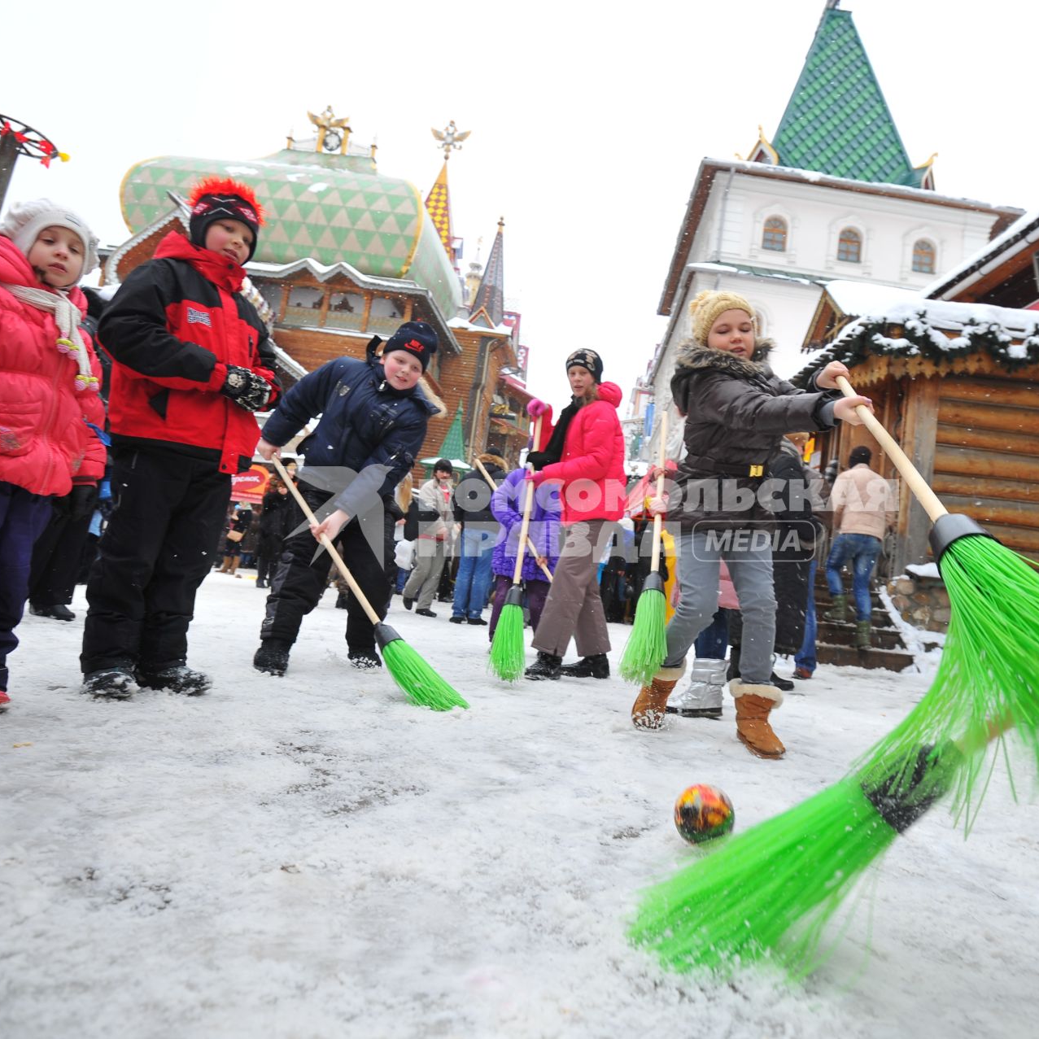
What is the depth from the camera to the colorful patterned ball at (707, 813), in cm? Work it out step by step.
Edge pixels: (673, 814), (734, 814)
Real size across the view ≈ 14.2 cm
Apparent size = 734 − 673 = 61 px
Focal length ≈ 790 px
Distance = focal length × real size ÷ apparent size = 790 × 14.2 ÷ 61 = 183.9 cm
